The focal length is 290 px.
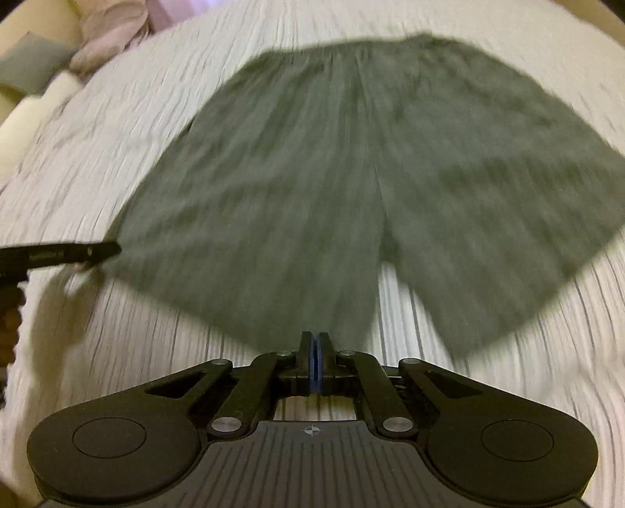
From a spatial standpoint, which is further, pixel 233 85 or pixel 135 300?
pixel 233 85

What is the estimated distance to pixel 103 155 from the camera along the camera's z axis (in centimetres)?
31.5

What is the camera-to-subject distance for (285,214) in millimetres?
177

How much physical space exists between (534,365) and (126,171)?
38.9cm

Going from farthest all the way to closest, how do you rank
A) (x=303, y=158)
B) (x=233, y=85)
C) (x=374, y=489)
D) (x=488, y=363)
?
(x=233, y=85) > (x=303, y=158) > (x=488, y=363) > (x=374, y=489)

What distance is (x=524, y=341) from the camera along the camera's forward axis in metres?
0.113

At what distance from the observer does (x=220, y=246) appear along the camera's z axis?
0.586 feet

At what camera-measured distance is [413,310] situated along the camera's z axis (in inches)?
5.38

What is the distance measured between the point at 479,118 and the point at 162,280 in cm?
27.8

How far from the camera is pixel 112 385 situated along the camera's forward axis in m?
0.157

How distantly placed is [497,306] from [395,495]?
12.2 centimetres

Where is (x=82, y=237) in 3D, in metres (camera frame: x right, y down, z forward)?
(-0.236, -0.035, 0.240)

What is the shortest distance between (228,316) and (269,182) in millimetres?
95

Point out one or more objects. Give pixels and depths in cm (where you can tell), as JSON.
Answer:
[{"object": "rolled white towel", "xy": [47, 102]}, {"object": "white bedspread", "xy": [116, 164], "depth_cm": 28.3}, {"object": "crumpled pale lilac cloth", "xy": [113, 35]}, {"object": "grey-green cushion", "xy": [31, 63]}]

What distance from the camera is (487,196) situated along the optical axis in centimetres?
15.3

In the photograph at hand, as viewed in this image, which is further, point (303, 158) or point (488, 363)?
point (303, 158)

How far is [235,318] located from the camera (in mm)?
157

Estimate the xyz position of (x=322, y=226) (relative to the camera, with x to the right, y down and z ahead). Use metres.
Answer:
(0.011, -0.025, 0.167)
